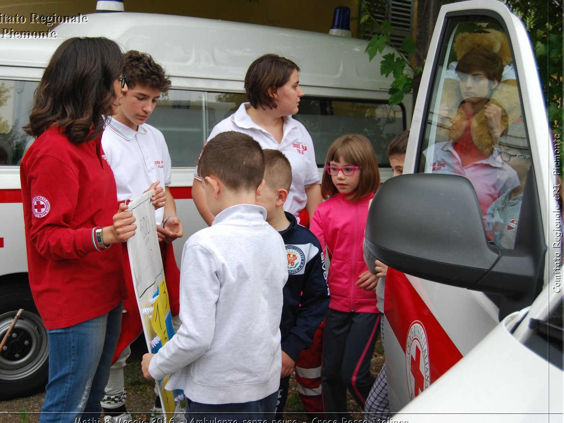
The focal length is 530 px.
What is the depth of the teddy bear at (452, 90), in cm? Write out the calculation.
Edge pixels: (502, 32), (437, 134)
Real size ≈ 35.9 cm
Size in the image = √((502 − 437)² + (134 − 32)²) = 121 px
Distance = focal length × real size ÷ size in the image = 530 × 35.9 ÷ 121 = 157.2 cm
